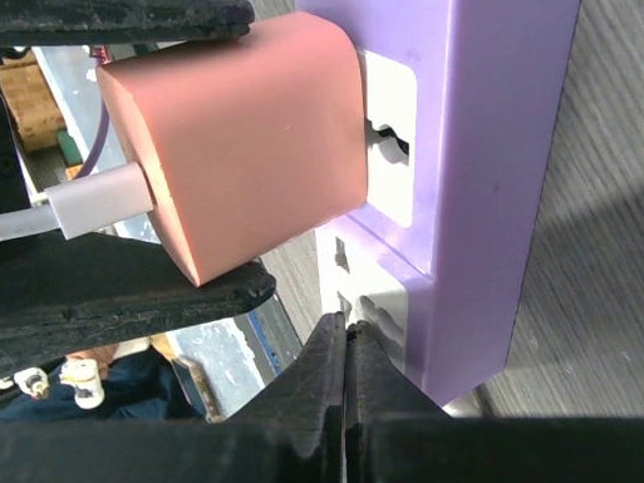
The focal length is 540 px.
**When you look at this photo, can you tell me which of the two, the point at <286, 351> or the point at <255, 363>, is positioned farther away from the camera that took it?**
The point at <255, 363>.

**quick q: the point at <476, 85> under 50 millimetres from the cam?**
no

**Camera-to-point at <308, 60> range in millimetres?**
That's 99 millimetres.

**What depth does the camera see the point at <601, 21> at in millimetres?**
It's roughly 91 millimetres from the lens.

